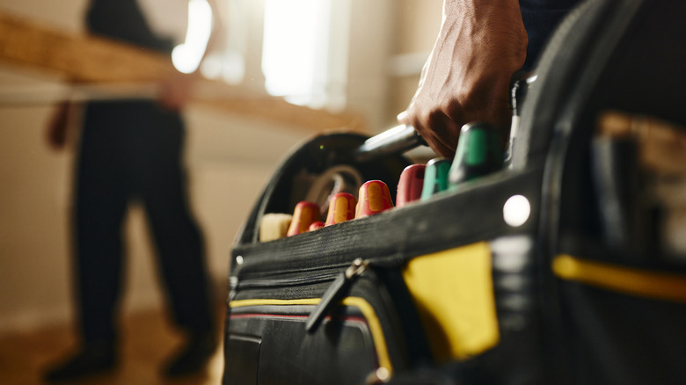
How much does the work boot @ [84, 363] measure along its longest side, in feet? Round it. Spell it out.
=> one foot
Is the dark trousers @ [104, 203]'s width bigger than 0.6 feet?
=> yes
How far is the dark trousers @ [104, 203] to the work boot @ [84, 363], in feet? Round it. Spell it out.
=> two feet
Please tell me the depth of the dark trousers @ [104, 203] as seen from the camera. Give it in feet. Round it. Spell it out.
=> nine feet
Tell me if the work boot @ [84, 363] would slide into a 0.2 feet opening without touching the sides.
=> no
